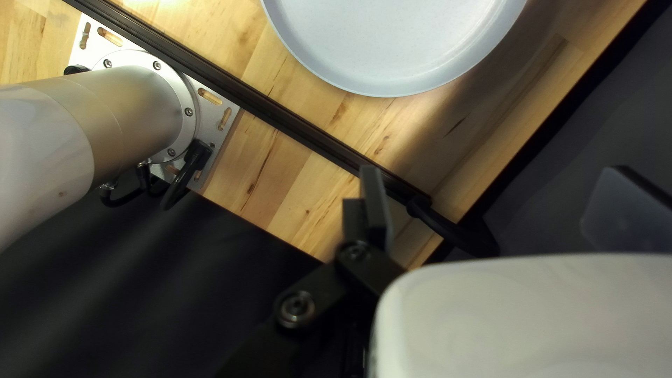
In this image, which is closer: the point at <615, 49> or the point at <170, 302>?

point at <615, 49>

In this image, which is closer: the point at <148, 227> or the point at <541, 108>?

point at <541, 108>

What's the camera depth reading for the point at <104, 197>? Report lengths in m. Leave out the unit.

0.428

Depth of the point at <210, 31> from the viewer? Report lengths in m. Leave out the unit.

0.385

The point at <148, 227> is how far from the point at <615, 49>? Report lengths in m. Leave out the unit.

0.546

what is distance of the point at <247, 28> to the camera
Report lengths in m. Leave out the unit.

0.380

